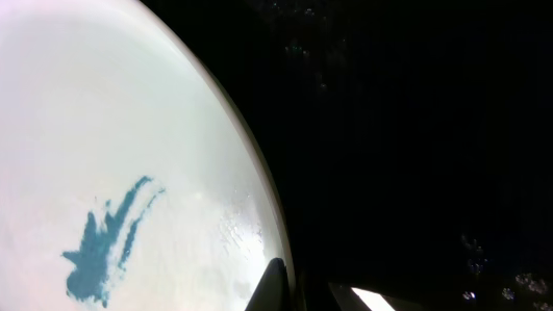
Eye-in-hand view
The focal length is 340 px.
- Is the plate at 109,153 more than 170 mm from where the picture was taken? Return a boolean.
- false
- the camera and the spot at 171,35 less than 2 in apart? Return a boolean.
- false
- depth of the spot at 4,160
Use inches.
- 5 in
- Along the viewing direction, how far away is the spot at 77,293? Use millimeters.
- 136 mm
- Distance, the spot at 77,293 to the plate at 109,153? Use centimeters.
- 7 cm
